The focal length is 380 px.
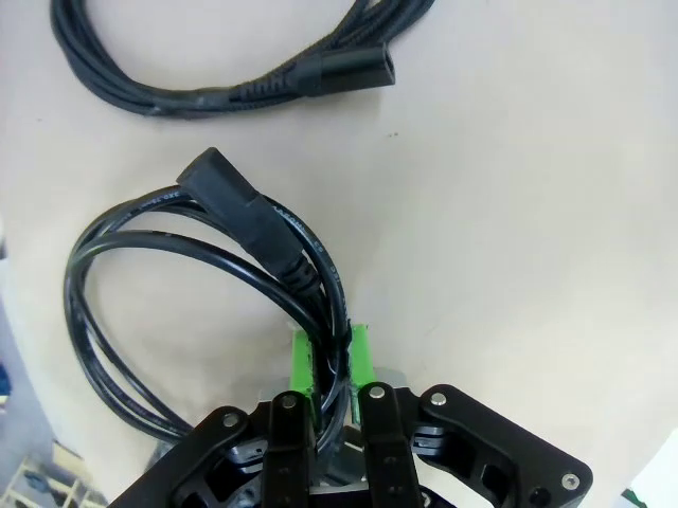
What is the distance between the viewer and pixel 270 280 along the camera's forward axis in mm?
133

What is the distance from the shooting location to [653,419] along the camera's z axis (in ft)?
0.824

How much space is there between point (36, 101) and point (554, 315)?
0.306 m

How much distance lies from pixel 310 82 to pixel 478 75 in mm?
74

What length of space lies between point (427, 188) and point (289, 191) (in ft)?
0.198

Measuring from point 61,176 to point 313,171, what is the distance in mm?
133

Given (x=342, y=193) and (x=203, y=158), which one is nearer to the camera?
(x=203, y=158)

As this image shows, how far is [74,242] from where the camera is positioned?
175 millimetres

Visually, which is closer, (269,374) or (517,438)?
(517,438)

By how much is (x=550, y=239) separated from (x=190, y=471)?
18.3 centimetres

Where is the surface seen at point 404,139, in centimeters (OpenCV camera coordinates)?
(2.6, -5.1, 15.5)

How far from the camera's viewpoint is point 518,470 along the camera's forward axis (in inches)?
2.97

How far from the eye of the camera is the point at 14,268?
0.183m

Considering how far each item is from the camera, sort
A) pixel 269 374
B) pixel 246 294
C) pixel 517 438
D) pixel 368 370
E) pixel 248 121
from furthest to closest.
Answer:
pixel 269 374 → pixel 246 294 → pixel 248 121 → pixel 368 370 → pixel 517 438

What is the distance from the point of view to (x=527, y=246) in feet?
0.579

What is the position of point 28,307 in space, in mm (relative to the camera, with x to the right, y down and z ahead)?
(-211, 32, 196)

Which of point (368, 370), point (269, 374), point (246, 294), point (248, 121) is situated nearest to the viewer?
point (368, 370)

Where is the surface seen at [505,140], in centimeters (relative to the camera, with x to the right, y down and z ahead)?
(7.3, -5.3, 15.4)

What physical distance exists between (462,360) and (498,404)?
0.053 metres

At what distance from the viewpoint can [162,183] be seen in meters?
0.162

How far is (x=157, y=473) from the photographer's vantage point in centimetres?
7.8

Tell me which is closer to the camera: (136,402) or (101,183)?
(101,183)

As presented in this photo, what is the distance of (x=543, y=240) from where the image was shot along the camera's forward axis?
175 millimetres
